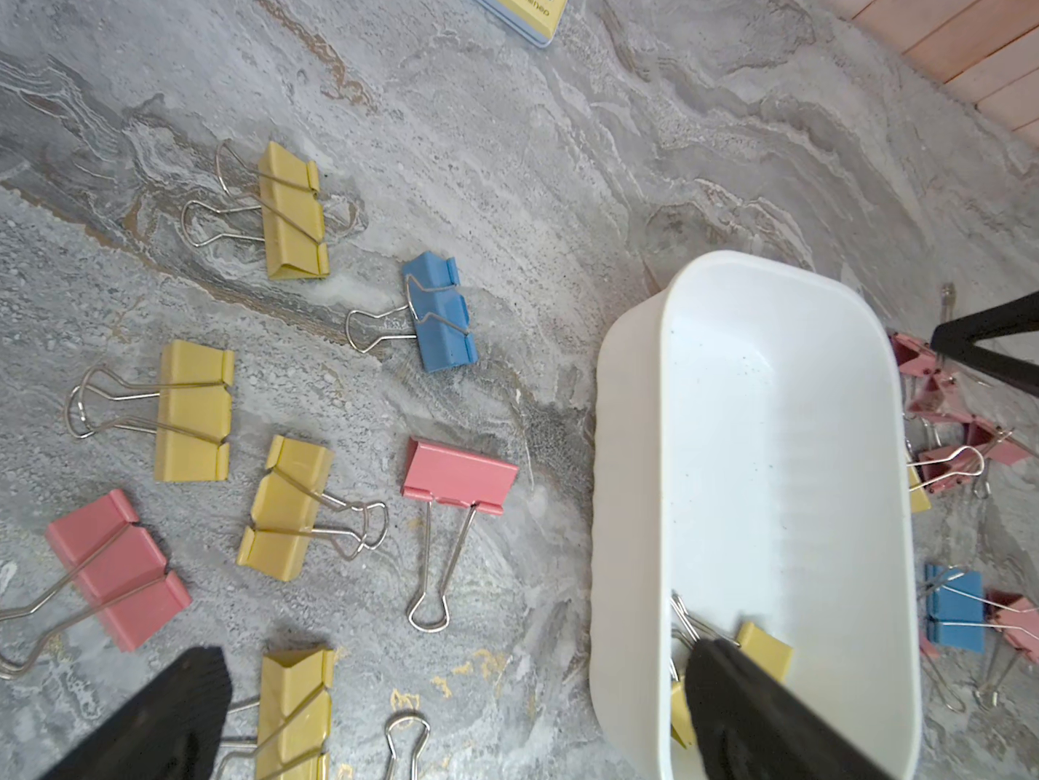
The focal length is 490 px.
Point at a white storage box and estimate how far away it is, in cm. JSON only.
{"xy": [753, 504], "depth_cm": 29.6}
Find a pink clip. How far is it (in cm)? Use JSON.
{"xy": [452, 476], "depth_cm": 22.3}
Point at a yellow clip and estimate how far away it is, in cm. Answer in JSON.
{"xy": [282, 510], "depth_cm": 19.6}
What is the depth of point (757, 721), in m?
0.07
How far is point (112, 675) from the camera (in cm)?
18.2
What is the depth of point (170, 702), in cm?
7.6
